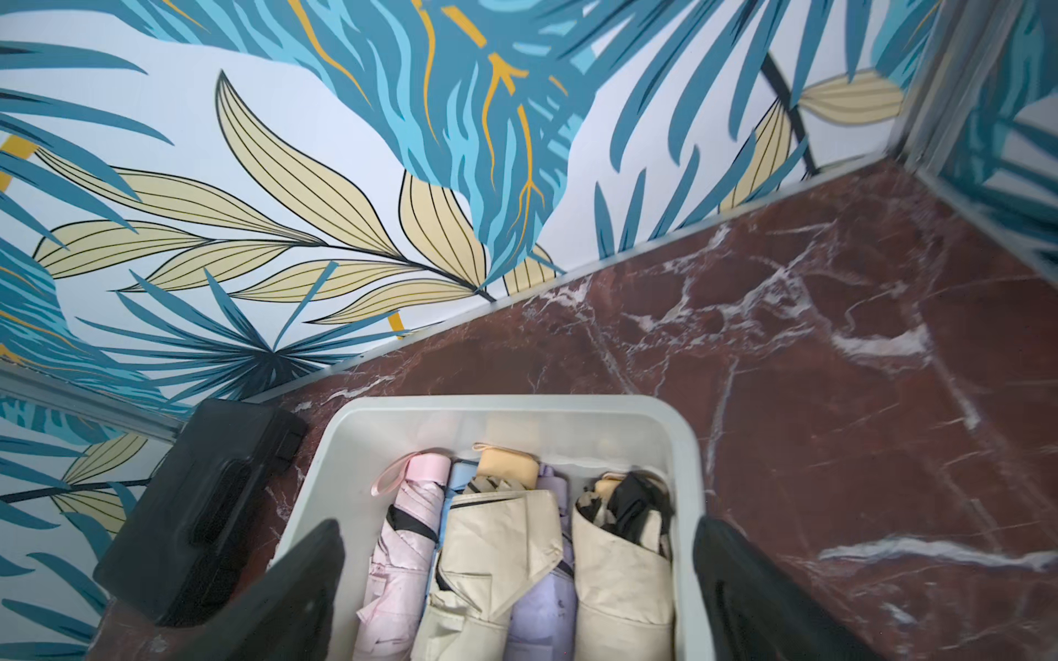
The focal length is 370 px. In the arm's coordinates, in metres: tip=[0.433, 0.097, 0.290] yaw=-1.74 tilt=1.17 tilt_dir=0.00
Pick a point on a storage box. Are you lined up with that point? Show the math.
Storage box: pixel (589, 434)
Spot straight below the gripper: (639, 602)
Error right in the image ≈ -0.012 m
Error up in the image ≈ 0.092 m
Image right, in the arm's axes = (cos(yaw), sin(yaw)) = (cos(-1.74), sin(-1.74)) = (-0.168, -0.986)
Image up, in the arm's axes = (-sin(yaw), cos(yaw)) = (0.986, -0.168)
Move = error right × image right + error up × image up = -0.012 × (-0.168, -0.986) + 0.092 × (0.986, -0.168) = (0.093, -0.004) m
Target = tip + move = (0.433, 0.097) + (0.093, -0.004) = (0.526, 0.093) m
Length of the move = √(0.093² + (-0.004)²) = 0.093 m
Lined up (within 0.02 m)? 0.093 ≥ 0.02, so no
